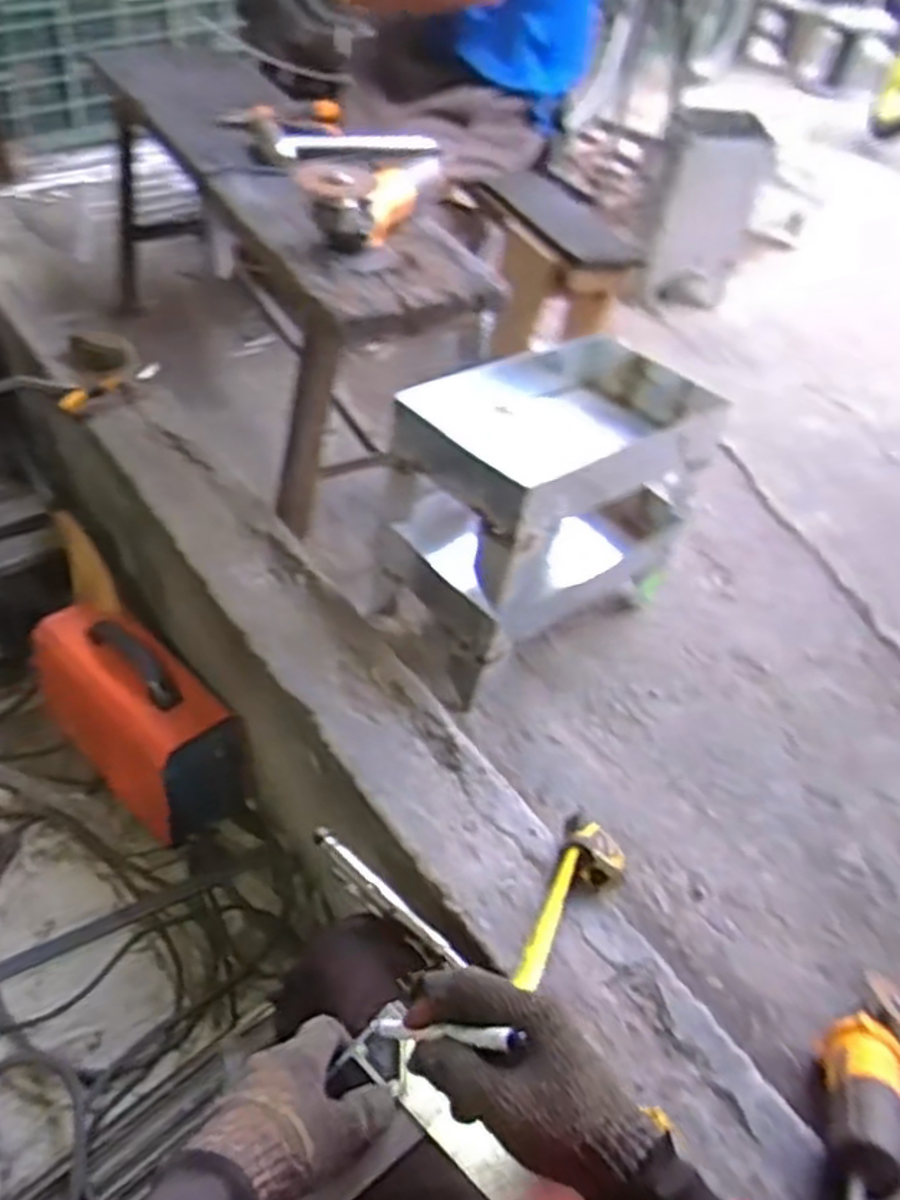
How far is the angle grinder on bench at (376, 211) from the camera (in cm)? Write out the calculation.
Edges: (295, 179), (440, 174)
Actual span ≈ 18.2 cm
Span in pixels = sqrt((440 - 295)^2 + (179 - 174)^2) = 145 px
Focal length ≈ 910 px
Distance = focal length * actual span / span in pixels = 910 * 18.2 / 145 = 114.2 cm
